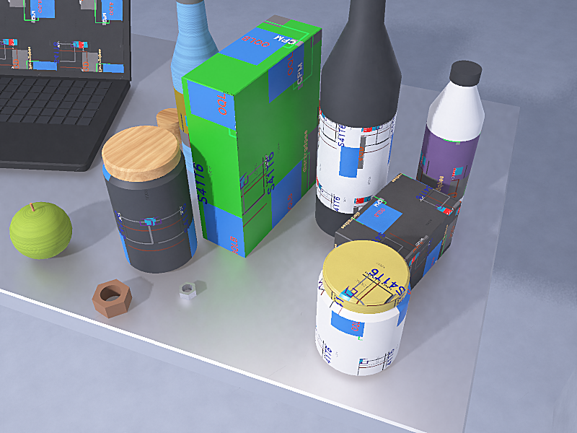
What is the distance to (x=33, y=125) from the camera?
2.663ft

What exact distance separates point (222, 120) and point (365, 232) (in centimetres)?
17.3

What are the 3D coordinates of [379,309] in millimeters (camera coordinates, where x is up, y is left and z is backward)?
(-74, -72, -480)

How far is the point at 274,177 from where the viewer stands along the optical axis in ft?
2.09

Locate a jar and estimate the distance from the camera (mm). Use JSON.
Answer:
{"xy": [361, 307], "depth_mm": 477}

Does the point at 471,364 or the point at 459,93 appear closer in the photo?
the point at 471,364

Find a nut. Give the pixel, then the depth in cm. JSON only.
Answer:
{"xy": [186, 287], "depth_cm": 61.6}

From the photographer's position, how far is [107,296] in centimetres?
60.8

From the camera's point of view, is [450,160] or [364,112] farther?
[450,160]

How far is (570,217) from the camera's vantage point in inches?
67.32

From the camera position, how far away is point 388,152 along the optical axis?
61.0 cm

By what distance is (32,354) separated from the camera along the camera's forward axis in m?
1.38

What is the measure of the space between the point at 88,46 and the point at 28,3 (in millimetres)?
105

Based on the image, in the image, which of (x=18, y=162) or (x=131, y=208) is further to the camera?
(x=18, y=162)

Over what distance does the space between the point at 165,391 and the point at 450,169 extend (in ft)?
2.94

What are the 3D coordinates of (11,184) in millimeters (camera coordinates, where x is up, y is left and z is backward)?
(39, 341, -740)

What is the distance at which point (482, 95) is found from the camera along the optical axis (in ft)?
7.15

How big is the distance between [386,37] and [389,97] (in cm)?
5.3

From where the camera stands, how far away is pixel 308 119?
2.150ft
